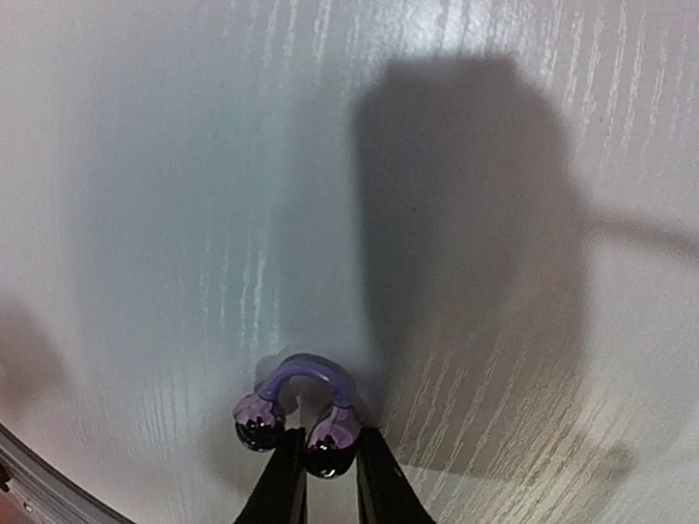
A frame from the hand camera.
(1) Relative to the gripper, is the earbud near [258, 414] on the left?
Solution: yes
